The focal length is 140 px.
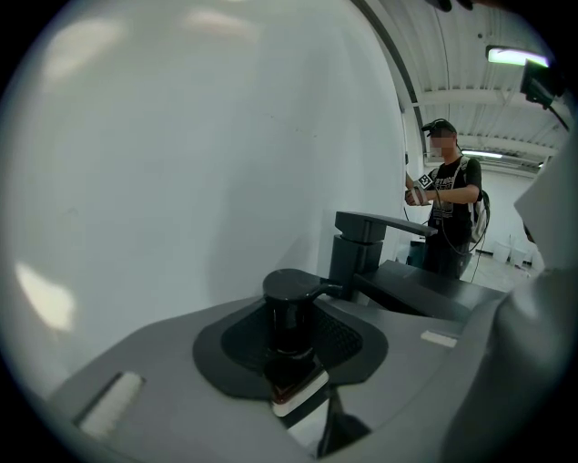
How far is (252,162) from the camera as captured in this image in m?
0.114

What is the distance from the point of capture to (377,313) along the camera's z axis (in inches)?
2.48

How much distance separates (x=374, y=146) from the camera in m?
0.268

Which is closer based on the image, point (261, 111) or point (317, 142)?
point (261, 111)

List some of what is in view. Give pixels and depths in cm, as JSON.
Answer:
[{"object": "faucet", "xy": [362, 248], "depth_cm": 12.4}, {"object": "black pump cap", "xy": [291, 334], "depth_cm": 9.4}]

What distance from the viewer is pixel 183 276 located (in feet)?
0.311

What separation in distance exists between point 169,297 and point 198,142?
5.05 inches

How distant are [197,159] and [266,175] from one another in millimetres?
61

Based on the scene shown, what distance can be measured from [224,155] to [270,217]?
71mm

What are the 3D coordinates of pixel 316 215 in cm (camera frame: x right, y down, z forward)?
(3.6, -2.1, 17.7)

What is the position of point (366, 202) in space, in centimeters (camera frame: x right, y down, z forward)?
(16.5, -6.1, 26.7)

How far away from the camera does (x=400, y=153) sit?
0.453 meters

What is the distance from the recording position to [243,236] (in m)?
0.122

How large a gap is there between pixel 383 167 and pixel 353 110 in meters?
0.194

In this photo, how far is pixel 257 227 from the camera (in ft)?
0.424

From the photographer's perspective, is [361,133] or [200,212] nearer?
[200,212]

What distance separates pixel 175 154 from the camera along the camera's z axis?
7.6cm

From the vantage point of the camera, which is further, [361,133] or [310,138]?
[361,133]
